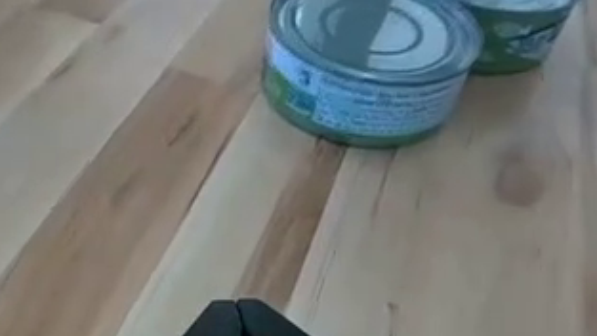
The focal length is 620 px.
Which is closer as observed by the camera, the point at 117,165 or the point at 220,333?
the point at 220,333

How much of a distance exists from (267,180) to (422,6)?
3.98 inches

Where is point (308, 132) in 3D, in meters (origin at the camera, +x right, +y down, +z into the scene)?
(0.003, -0.014, 0.256)

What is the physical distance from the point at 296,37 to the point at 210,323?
0.170 m

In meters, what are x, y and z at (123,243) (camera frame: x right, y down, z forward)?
(-0.058, 0.025, 0.198)

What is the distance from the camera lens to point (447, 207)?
0.236 m

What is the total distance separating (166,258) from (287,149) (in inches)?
2.84

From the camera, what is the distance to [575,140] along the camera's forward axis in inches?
10.98

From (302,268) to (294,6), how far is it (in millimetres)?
111

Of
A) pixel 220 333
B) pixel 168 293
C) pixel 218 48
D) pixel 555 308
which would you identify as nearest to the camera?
pixel 220 333

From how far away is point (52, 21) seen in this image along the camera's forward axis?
11.43 inches

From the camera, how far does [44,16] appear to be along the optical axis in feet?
0.959

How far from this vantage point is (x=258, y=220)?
216 millimetres

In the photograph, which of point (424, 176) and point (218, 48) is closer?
point (424, 176)

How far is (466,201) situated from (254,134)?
0.083 m

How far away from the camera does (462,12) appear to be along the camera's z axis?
27.2cm

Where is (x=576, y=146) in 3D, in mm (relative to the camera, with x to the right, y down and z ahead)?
(111, -8, 276)

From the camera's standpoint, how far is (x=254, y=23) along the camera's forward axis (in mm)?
313

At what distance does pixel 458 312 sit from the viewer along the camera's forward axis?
7.95 inches

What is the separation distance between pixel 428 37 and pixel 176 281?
139mm

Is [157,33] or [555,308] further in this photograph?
[157,33]

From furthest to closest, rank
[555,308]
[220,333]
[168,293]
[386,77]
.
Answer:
1. [386,77]
2. [555,308]
3. [168,293]
4. [220,333]

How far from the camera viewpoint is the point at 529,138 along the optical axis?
0.275m
